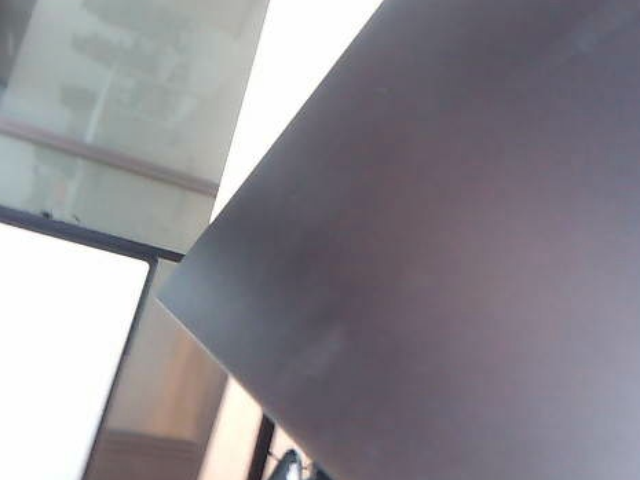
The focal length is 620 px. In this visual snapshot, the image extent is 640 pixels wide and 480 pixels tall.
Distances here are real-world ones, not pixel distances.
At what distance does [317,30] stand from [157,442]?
5.852 ft

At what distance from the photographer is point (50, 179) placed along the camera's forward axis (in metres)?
2.05

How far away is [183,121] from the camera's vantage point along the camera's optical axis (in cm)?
221.9

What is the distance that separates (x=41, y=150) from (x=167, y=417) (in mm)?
941

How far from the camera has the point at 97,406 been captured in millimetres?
1364

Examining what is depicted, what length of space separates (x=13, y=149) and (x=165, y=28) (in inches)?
25.55

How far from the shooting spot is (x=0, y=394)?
130.7 cm

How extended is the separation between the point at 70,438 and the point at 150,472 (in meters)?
0.79

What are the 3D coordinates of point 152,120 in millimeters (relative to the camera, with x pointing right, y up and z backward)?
(-576, 413, -2177)

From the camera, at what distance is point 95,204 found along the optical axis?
2100mm

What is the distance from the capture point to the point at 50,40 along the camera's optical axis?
6.808 feet

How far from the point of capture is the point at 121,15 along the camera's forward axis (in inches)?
84.99

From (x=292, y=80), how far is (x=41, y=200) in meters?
1.68

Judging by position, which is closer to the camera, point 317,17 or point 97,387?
point 317,17

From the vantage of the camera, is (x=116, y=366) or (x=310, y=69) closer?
(x=310, y=69)

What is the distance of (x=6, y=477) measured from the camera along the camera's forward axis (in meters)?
1.29

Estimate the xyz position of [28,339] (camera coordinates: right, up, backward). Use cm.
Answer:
(-59.2, -20.0, -133.4)

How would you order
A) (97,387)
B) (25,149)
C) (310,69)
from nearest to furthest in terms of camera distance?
(310,69), (97,387), (25,149)

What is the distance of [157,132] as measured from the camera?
2.18m

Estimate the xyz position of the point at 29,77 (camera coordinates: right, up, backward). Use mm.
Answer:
(-925, 521, -2047)

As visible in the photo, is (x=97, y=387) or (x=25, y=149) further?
(x=25, y=149)

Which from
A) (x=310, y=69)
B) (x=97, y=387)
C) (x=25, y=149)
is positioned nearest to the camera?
(x=310, y=69)

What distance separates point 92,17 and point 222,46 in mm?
435
